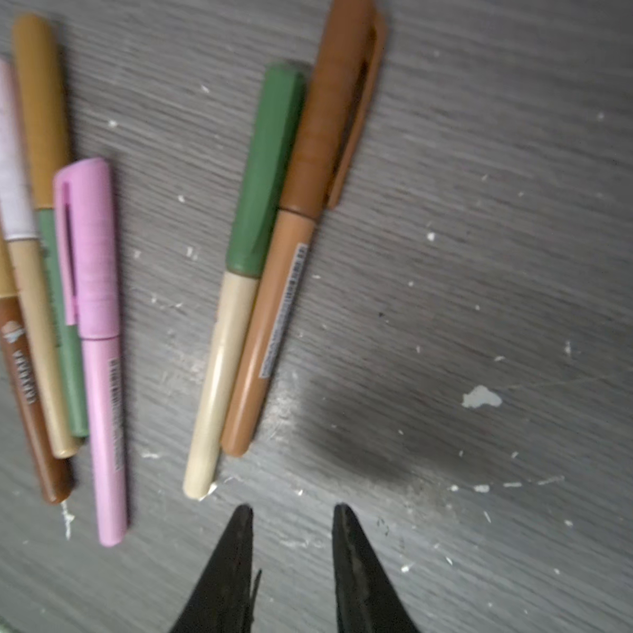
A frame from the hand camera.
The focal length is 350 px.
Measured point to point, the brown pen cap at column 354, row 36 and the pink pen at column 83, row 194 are 0.09 metres apart.
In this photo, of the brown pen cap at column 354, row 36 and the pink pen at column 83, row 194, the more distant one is the pink pen.
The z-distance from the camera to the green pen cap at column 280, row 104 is 0.10 metres.
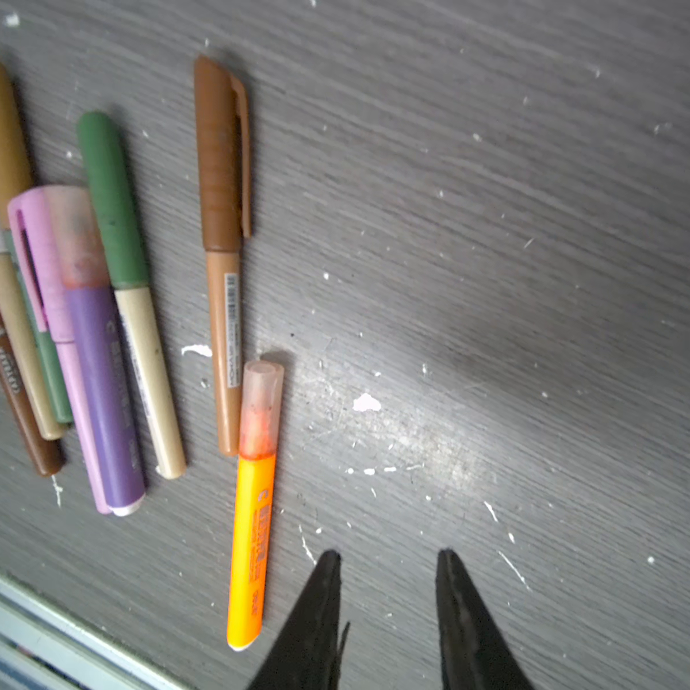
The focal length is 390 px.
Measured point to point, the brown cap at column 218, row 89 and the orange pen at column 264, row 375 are 0.09 metres apart.
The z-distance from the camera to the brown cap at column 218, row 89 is 0.13 metres.
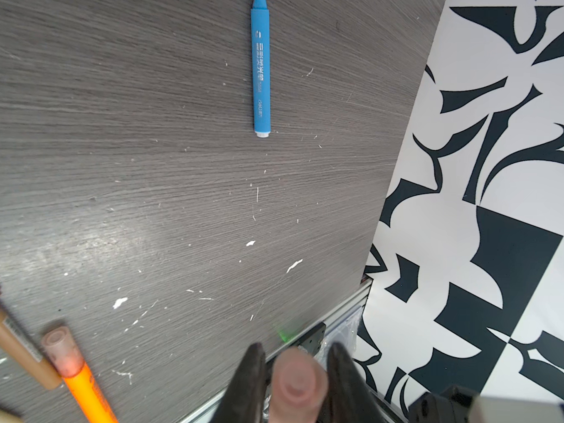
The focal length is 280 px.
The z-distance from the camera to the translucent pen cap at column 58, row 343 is 0.19 metres.
